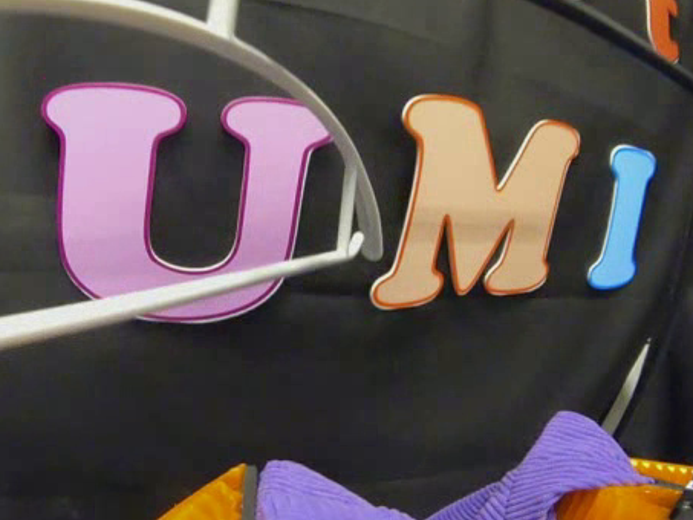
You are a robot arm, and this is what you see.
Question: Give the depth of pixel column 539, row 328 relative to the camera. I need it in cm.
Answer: 70.9 cm.

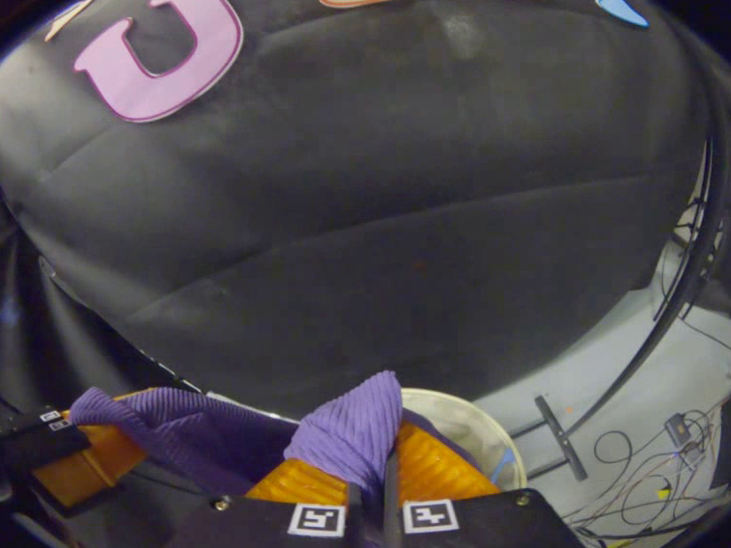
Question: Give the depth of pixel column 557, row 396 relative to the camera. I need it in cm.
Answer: 78.0 cm.

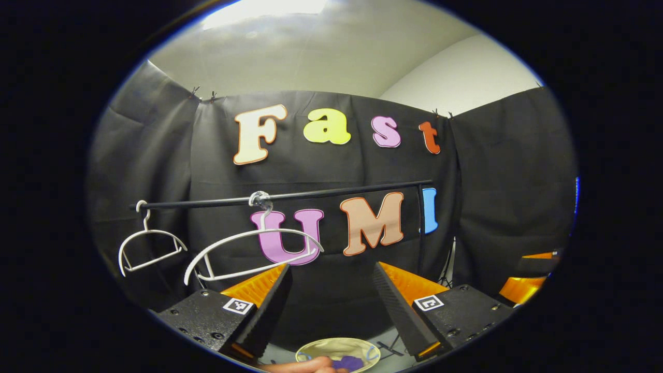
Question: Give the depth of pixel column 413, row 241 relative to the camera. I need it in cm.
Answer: 72.3 cm.

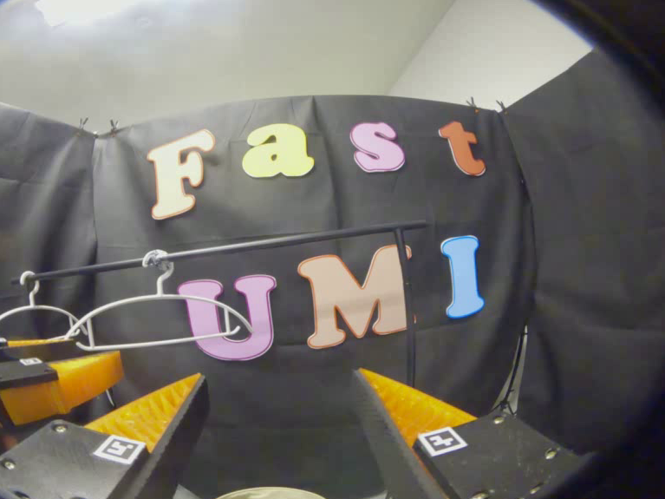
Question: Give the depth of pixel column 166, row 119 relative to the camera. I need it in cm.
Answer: 87.6 cm.

